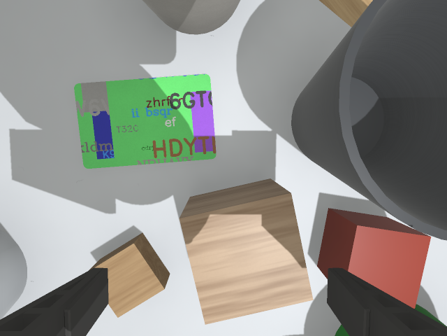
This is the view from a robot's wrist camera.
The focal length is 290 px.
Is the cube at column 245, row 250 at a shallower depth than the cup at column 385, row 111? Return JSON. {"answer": true}
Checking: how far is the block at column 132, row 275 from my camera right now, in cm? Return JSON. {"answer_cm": 17.6}
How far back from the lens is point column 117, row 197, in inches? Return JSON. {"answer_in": 7.6}
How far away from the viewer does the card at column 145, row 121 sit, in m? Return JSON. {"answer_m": 0.188}
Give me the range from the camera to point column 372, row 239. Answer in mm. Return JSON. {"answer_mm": 156}
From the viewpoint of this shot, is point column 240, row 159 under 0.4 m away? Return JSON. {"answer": true}
